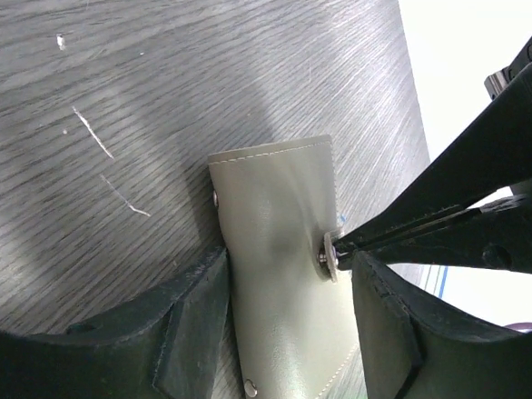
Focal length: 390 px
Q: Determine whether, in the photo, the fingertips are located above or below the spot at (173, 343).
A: above
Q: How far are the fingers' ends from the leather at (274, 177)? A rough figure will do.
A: 3 cm
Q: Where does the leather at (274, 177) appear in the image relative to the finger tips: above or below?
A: above
